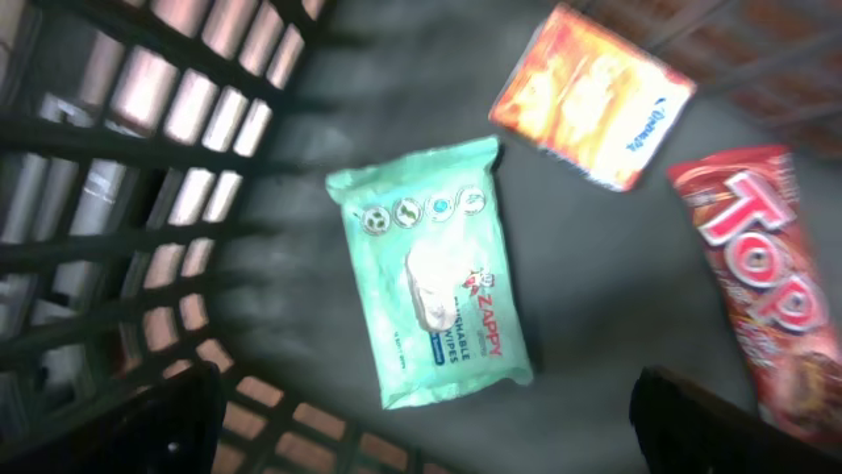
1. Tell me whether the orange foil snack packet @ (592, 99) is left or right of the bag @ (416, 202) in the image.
right
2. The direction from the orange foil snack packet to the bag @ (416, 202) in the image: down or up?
down
